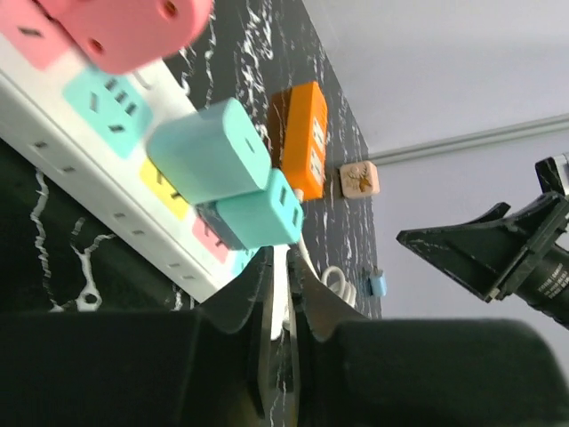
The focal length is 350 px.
To check whether a tray fits between them, you run a ruler from the teal block at pixel x=210, y=151 toward the white power strip. Which way in the picture does it point, left or right?

left

Panning which way, left or right, would be sensible if you want the white power strip centred in the shot?

left

If this photo were mirrored by mistake, on which side of the teal block at pixel x=210, y=151 would the pink plug appear, left or right?

right

To hold on to the pink plug with a single half-width crop, which side should I cut away, right or left?

right

